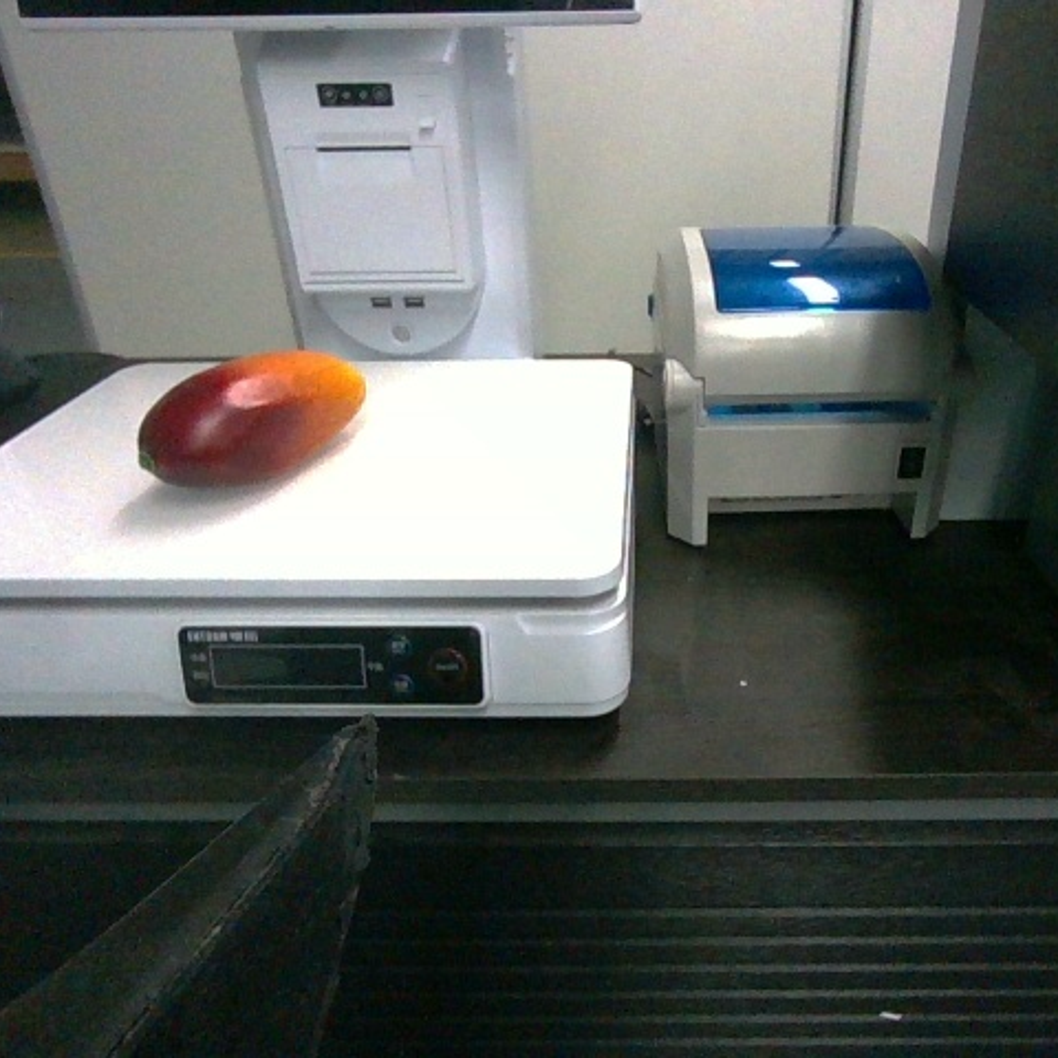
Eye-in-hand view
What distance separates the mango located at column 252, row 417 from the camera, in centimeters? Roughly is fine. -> 42 centimeters.
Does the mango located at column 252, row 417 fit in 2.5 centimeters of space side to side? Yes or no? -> No.
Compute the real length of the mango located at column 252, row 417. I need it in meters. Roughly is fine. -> 0.11 meters.
